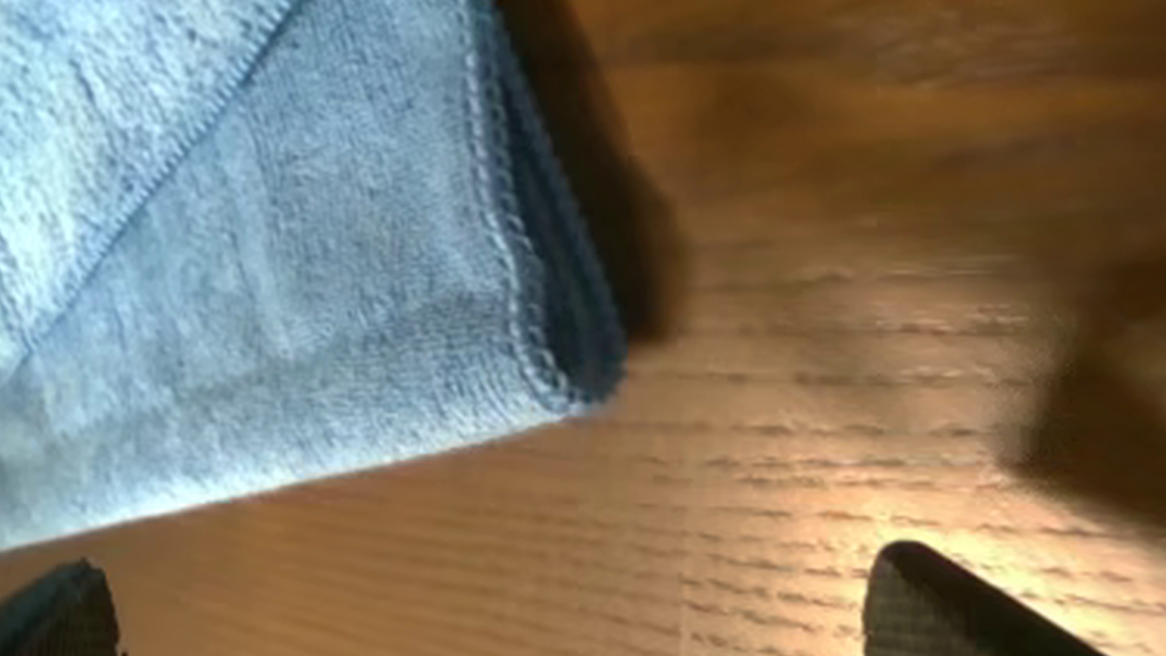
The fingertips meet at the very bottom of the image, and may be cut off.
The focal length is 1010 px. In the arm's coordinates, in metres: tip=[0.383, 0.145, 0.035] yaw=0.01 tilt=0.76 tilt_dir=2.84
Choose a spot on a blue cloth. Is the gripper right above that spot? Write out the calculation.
Blue cloth: pixel (225, 256)
Going straight down, the gripper lands at: (724, 473)
Offset right in the picture ≈ -0.098 m
Offset up in the picture ≈ 0.016 m
Picture right, in the arm's axes = (cos(yaw), sin(yaw)) = (cos(0.01), sin(0.01)) = (1.000, 0.010)
Picture up, in the arm's axes = (-sin(yaw), cos(yaw)) = (-0.010, 1.000)
Move = offset right · picture right + offset up · picture up = -0.098 · (1.000, 0.010) + 0.016 · (-0.010, 1.000) = (-0.098, 0.015) m
Target = tip + move = (0.383, 0.145) + (-0.098, 0.015) = (0.285, 0.160) m
Length of the move = √((-0.098)² + 0.015²) = 0.099 m
Lined up (within 0.02 m)? 0.099 ≥ 0.02, so no
